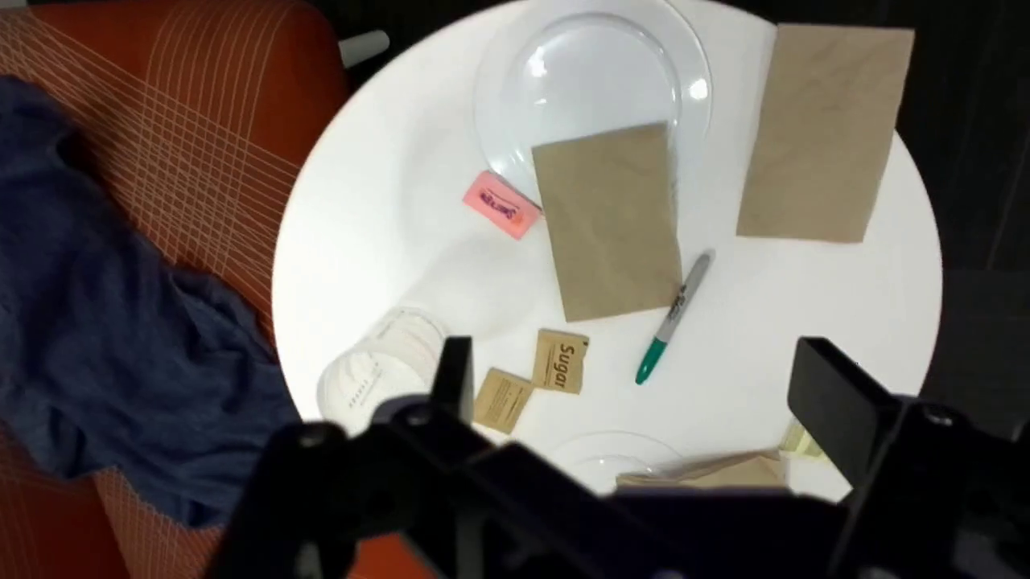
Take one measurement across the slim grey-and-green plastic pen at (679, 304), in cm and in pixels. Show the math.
True span ≈ 13.6 cm
Endpoints: (637, 383), (708, 253)
Apparent span = √((708 − 637)² + (383 − 253)²) = 148 px
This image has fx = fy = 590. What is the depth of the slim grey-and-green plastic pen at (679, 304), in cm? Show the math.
Distance from the camera = focal length × true span ÷ apparent span = 590 × 13.6 ÷ 148 = 54.2 cm
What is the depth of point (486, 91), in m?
0.469
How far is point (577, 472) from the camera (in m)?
0.594
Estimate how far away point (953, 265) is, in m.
1.223
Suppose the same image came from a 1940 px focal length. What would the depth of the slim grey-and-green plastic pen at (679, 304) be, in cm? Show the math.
Distance from the camera = focal length × true span ÷ apparent span = 1940 × 13.6 ÷ 148 = 178.3 cm
